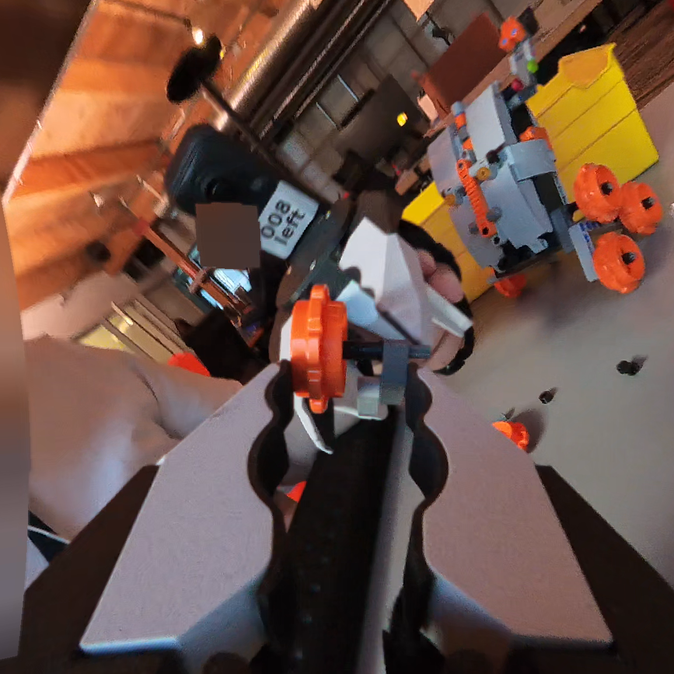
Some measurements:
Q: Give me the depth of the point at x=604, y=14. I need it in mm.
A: About 5258 mm.
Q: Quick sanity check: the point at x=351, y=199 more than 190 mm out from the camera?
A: Yes.
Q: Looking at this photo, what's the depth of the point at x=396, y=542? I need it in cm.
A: Around 28.3 cm.
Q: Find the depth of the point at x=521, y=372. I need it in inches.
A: Looks like 13.1 in.
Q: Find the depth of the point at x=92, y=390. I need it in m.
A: I'd say 0.391 m.
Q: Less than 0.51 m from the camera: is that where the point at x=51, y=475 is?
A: Yes.
